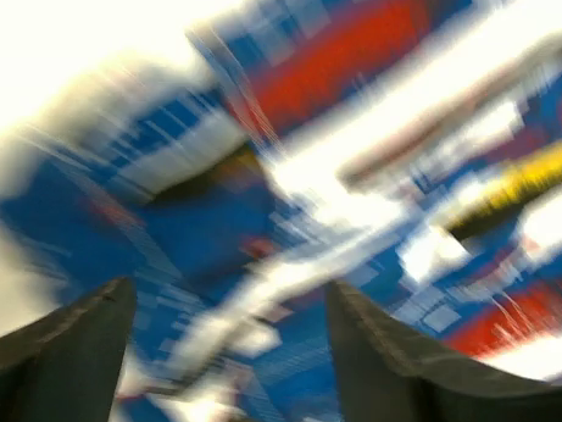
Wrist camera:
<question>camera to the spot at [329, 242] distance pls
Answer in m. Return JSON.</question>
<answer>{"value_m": 0.242}</answer>
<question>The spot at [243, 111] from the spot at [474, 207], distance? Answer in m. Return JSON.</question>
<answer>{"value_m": 0.132}</answer>
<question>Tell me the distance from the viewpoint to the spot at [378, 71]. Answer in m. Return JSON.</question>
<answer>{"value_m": 0.228}</answer>
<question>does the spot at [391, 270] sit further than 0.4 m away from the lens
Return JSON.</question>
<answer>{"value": false}</answer>
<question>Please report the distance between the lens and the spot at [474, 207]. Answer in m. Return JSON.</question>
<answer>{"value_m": 0.258}</answer>
